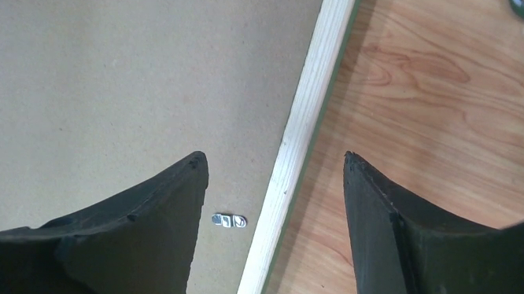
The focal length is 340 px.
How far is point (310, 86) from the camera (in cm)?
18.8
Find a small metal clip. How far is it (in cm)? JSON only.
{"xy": [222, 219], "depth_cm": 23.0}
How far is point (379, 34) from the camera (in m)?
0.18
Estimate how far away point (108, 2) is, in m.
0.21
